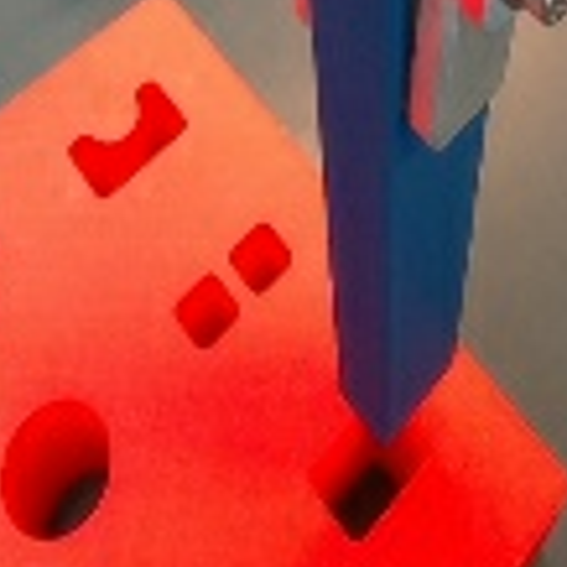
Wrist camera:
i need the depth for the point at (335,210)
17.5 cm
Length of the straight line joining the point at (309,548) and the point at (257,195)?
10.3 cm
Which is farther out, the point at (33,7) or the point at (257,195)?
The point at (33,7)
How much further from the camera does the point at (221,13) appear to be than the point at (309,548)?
15.8 cm
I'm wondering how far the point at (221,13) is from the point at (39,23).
9.3 cm
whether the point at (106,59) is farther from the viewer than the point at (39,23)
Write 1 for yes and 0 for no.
0
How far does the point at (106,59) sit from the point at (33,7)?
10.8 cm
